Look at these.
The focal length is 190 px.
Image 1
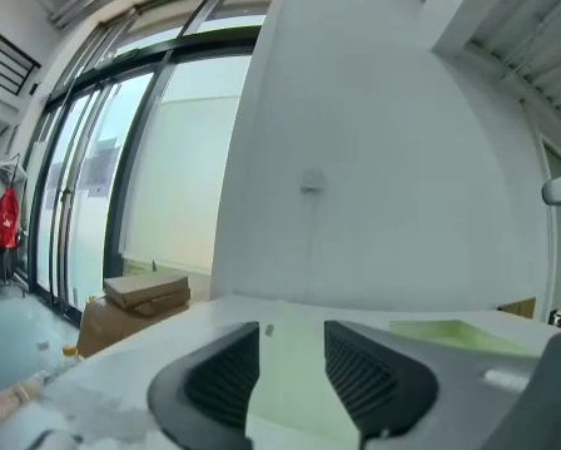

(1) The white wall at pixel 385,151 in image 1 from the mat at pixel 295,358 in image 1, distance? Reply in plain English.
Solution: roughly 870 mm
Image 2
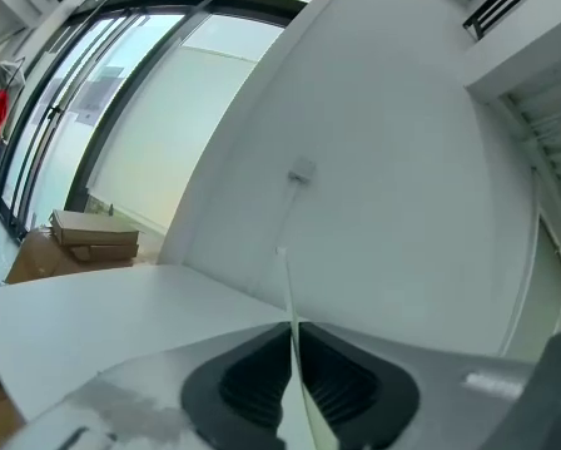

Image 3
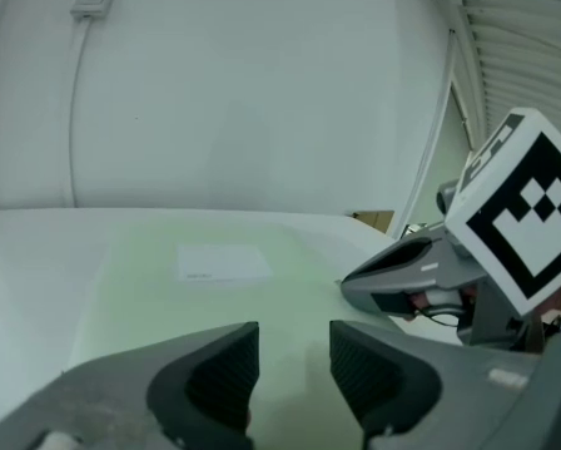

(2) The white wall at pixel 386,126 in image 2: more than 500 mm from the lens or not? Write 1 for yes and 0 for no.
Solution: 1
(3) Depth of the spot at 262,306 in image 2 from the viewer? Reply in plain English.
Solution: Looks like 585 mm.
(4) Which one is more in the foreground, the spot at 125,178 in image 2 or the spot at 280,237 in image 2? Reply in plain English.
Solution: Should be the spot at 280,237 in image 2.
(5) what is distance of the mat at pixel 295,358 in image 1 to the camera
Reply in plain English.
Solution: The camera is 337 mm from the mat at pixel 295,358 in image 1.
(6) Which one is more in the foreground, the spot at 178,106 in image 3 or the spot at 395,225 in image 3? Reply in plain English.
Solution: The spot at 178,106 in image 3 is the nearer one.
